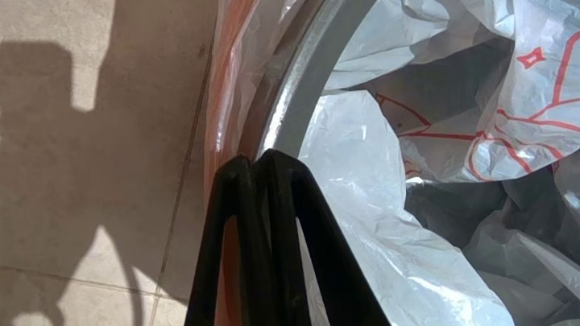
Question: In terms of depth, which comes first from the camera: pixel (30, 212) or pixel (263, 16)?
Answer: Pixel (263, 16).

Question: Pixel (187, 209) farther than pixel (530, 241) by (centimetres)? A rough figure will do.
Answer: ~12 centimeters.

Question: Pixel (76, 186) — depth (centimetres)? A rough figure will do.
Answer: ~37 centimeters.

